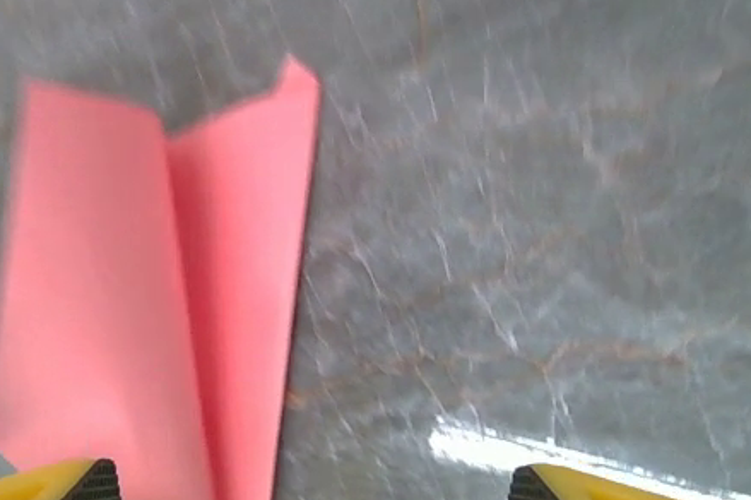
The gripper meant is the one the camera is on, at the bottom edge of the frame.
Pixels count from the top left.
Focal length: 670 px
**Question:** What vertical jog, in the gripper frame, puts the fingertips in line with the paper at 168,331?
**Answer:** Down by 3.7cm

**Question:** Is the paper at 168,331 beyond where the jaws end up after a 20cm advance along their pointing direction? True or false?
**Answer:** False

